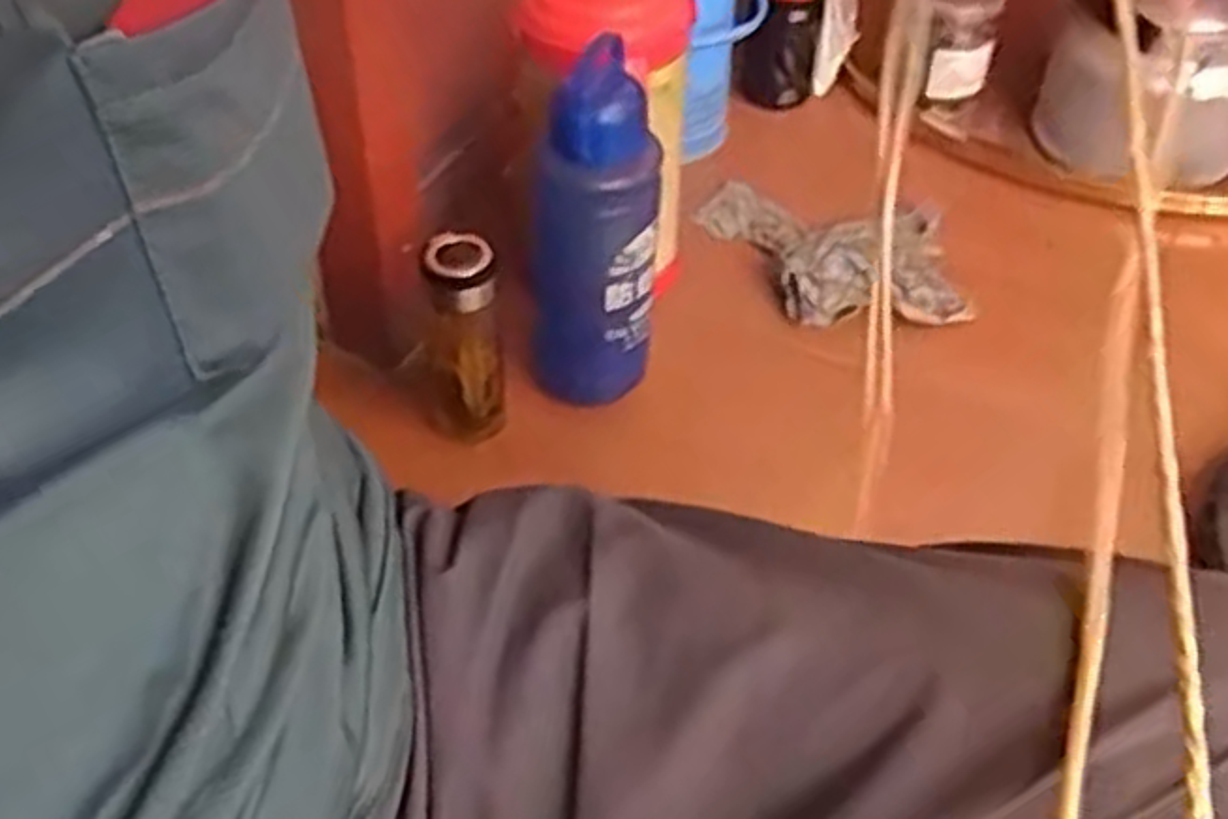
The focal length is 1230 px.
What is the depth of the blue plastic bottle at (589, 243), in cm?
105.2
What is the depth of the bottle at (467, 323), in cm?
105.5
